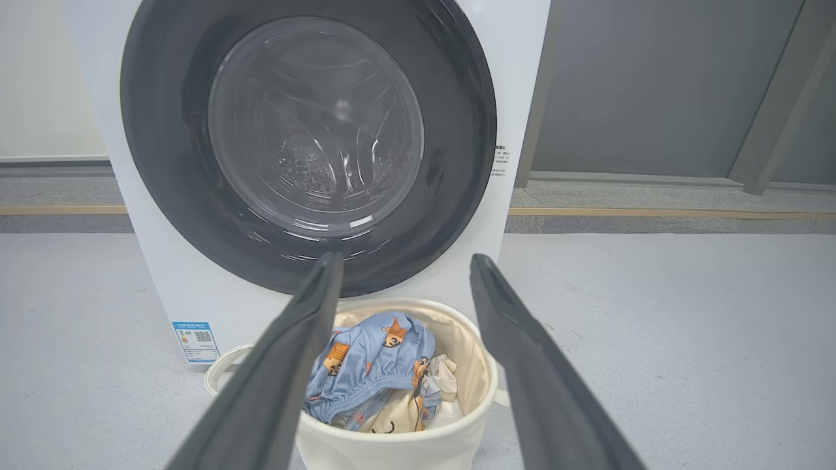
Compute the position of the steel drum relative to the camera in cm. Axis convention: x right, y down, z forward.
[-17.6, -10.2, 50.6]
